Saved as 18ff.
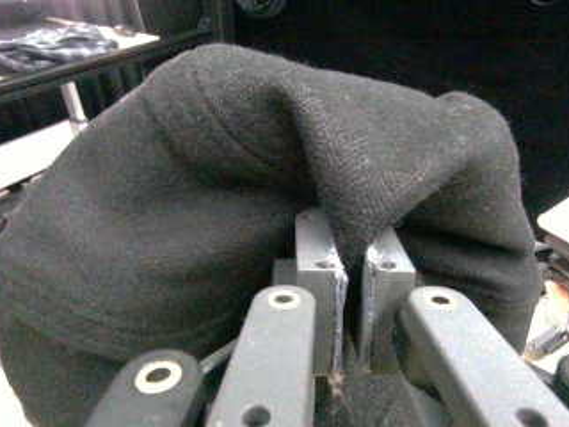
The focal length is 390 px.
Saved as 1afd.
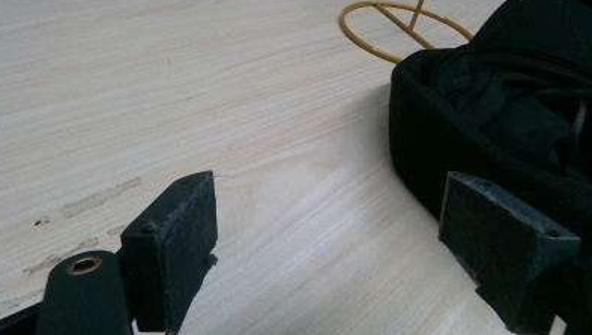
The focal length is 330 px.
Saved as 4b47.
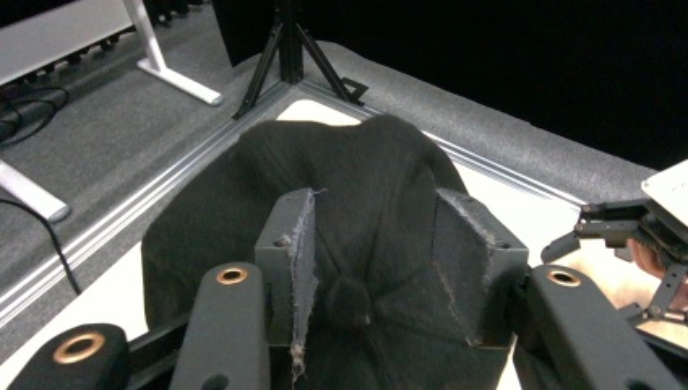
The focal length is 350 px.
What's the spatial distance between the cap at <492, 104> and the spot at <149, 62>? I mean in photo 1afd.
26.5 centimetres
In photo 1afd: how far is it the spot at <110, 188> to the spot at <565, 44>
34.8 centimetres
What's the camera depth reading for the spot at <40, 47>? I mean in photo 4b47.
126.0 centimetres
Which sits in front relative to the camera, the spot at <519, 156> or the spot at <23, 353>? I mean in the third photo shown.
the spot at <23, 353>
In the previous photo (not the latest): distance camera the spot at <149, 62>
26.5 centimetres
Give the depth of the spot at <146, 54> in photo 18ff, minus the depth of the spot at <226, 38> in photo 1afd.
89.6 centimetres
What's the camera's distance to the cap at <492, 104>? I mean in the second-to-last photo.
23.2 centimetres
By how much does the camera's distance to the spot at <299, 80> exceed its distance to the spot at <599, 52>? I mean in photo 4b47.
61.4 centimetres
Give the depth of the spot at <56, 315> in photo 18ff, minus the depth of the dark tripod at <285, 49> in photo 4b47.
-145.6 centimetres
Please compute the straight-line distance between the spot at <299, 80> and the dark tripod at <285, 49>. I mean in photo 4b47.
17.4 centimetres
